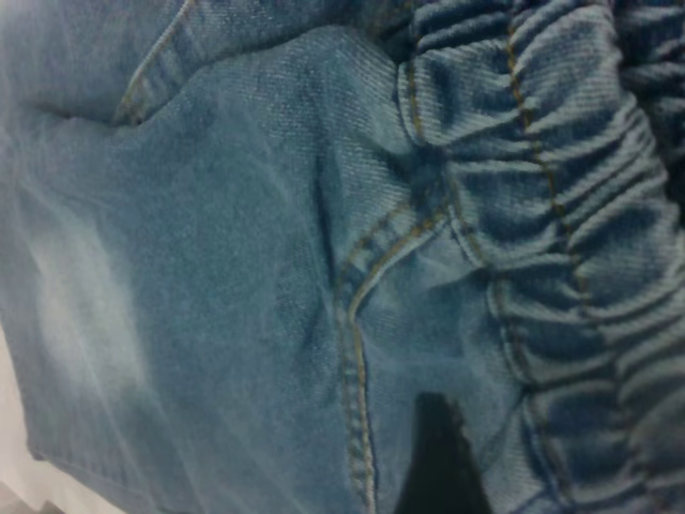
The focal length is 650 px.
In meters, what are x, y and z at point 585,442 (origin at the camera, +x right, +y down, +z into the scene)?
(0.041, 0.029, 0.107)

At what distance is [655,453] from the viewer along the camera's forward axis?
100 millimetres

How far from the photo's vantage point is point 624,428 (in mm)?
106

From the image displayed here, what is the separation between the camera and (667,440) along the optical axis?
0.101m

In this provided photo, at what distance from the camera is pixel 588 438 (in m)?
0.107

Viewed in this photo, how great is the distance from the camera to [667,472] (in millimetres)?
96

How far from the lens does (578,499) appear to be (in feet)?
0.359

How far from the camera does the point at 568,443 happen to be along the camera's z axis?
0.113 metres

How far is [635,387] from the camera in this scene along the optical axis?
11.0cm

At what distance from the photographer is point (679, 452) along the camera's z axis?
9.8 centimetres
